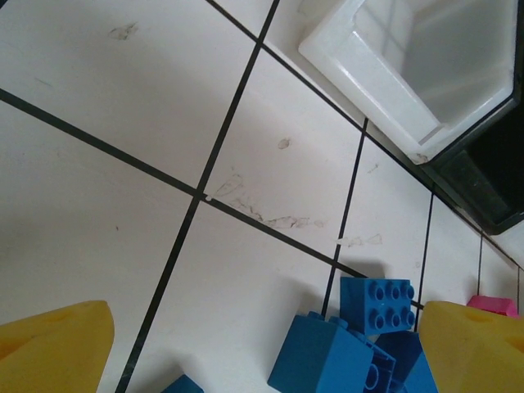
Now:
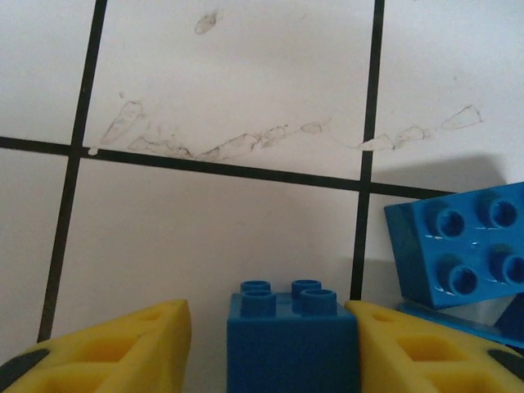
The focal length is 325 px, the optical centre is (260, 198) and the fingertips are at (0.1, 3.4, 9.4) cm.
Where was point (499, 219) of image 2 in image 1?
[394, 295]
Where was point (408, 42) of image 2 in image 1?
[362, 192]
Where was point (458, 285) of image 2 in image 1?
[377, 324]
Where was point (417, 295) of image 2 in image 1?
[354, 327]
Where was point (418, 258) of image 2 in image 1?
[361, 307]
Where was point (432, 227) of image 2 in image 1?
[371, 293]
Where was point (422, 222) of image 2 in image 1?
[367, 289]
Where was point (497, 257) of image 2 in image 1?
[389, 313]
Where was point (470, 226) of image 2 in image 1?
[384, 296]
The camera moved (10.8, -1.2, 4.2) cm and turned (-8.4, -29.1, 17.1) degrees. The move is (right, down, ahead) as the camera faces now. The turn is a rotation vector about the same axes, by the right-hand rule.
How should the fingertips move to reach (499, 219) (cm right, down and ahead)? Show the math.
In image 1: (394, 295)
Lens distortion: small
Without the rotation = (394, 295) rotated by (8.4, 29.1, -17.1) degrees = (688, 184)
Shift in x = 688 - 499 = 189 px
Pixels from centre = 688 - 260 = 428 px
Depth = (focal length * move right - pixels from centre * move ahead) / shift = (325 * 10.8 - 428 * 4.2) / 189 = (3510 - 1797.6) / 189 = 1712.4 / 189 = 9.1 cm
Right of the camera = (x - centre x) * depth / focal length = (499 - 260) * 9.1 / 325 = 6.7 cm
Down from the camera = (y - centre y) * depth / focal length = (219 - 198) * 9.1 / 325 = 0.6 cm
Offset = (right, down, depth) - fingertips = (6.7, 0.6, 9.1) - (0.1, 3.4, 9.4) = (6.6, -2.8, -0.3) cm
Would the fingertips close on that exact spot? no
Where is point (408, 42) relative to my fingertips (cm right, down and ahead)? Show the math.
In image 1: (362, 192)
Lens distortion: small
Without the rotation = (362, 192) rotated by (8.4, 29.1, -17.1) degrees = (587, 58)
Shift in x = 587 - 408 = 179 px
Pixels from centre = 587 - 260 = 327 px
Depth = (focal length * move right - pixels from centre * move ahead) / shift = (325 * 10.8 - 327 * 4.2) / 179 = (3510 - 1373.4) / 179 = 2136.6 / 179 = 11.9 cm
Right of the camera = (x - centre x) * depth / focal length = (408 - 260) * 11.9 / 325 = 5.4 cm
Down from the camera = (y - centre y) * depth / focal length = (42 - 198) * 11.9 / 325 = -5.7 cm
Offset = (right, down, depth) - fingertips = (5.4, -5.7, 11.9) - (0.1, 3.4, 9.4) = (5.3, -9.1, 2.5) cm
Would the fingertips close on that exact spot? no
